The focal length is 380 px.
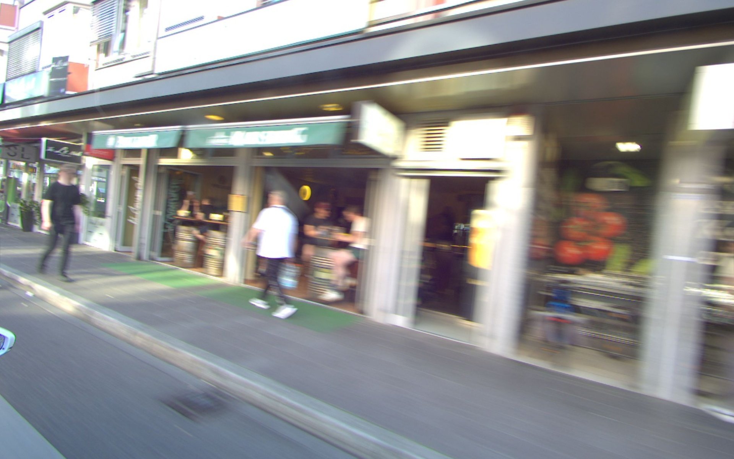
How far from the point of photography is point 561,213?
7045 millimetres

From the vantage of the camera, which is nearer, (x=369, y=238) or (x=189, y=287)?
(x=369, y=238)

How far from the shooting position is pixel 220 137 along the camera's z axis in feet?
18.7

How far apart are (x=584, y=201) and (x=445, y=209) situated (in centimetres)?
763

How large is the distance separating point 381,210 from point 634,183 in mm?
4459

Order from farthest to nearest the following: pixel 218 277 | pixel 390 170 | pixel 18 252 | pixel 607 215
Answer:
pixel 18 252
pixel 218 277
pixel 607 215
pixel 390 170

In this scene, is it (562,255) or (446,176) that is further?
(562,255)

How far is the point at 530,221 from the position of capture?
191 inches

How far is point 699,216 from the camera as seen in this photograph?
12.2ft

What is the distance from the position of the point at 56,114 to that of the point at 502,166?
1072 cm

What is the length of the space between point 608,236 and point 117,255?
10.9m

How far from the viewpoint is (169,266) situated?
861 centimetres

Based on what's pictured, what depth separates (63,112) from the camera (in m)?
8.97

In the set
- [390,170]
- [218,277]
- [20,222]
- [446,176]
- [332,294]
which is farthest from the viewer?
[20,222]

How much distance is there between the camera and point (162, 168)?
886 centimetres

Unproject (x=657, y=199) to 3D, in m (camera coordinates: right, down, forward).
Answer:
(4.80, -0.64, 6.27)

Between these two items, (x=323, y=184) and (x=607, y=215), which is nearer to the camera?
(x=607, y=215)

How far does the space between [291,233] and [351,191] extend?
11359 millimetres

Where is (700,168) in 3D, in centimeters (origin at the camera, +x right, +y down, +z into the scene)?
(328, -68, 372)

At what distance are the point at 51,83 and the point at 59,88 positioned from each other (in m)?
0.27

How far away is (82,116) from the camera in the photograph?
28.8ft

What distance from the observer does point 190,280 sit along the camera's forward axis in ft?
24.2

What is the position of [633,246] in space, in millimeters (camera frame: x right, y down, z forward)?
(4508, 101, 6414)
